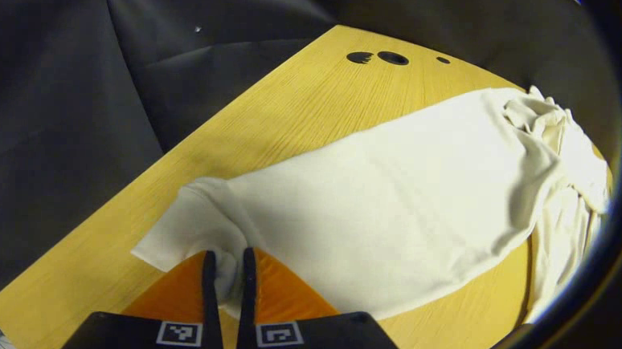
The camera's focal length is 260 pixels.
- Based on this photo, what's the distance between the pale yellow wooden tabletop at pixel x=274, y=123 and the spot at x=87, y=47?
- 417 millimeters
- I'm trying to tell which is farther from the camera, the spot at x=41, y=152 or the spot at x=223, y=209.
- The spot at x=41, y=152
